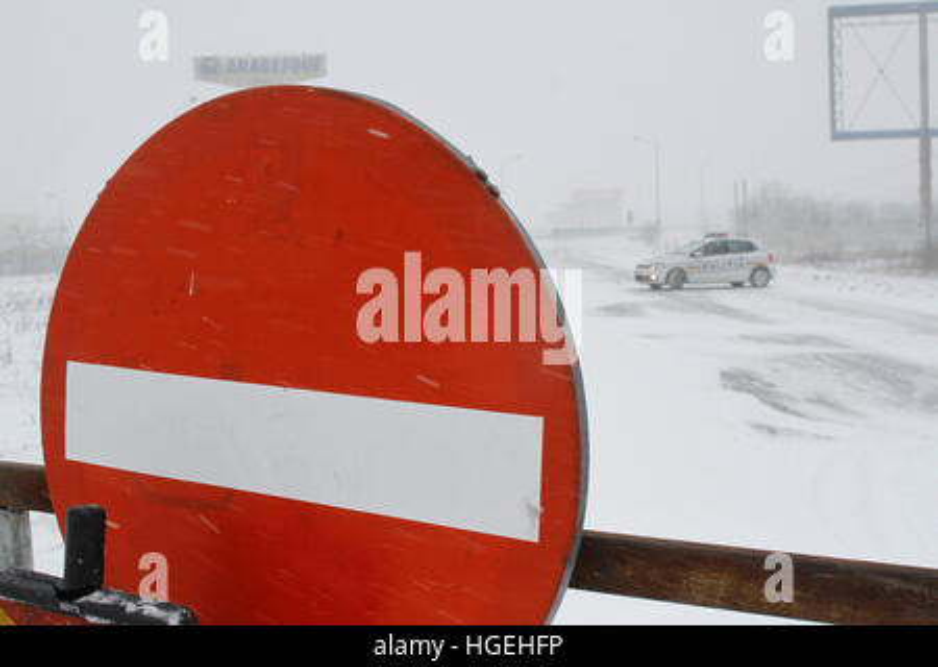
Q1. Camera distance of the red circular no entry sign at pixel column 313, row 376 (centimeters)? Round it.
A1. 104 centimeters

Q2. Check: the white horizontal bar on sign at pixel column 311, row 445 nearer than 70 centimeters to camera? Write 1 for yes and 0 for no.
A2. 0

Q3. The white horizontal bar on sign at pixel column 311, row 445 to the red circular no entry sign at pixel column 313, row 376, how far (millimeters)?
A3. 67 millimeters

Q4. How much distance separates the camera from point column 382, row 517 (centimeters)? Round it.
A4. 101 centimeters

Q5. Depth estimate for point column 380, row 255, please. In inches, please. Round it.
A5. 39 inches

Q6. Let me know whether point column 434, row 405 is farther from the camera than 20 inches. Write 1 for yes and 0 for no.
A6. 1

